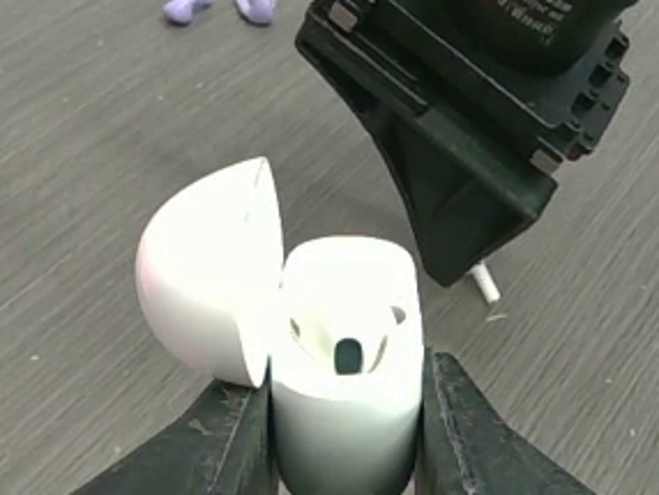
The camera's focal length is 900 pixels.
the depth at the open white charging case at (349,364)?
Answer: Roughly 0.120 metres.
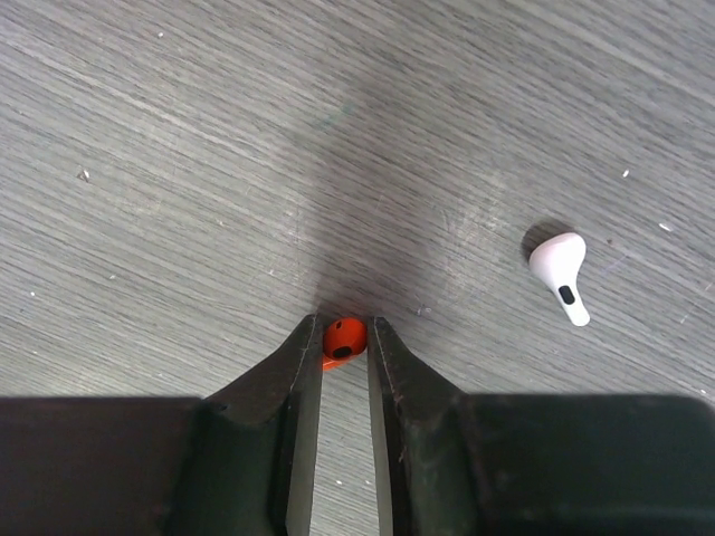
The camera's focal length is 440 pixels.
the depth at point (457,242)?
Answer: Roughly 0.136 metres.
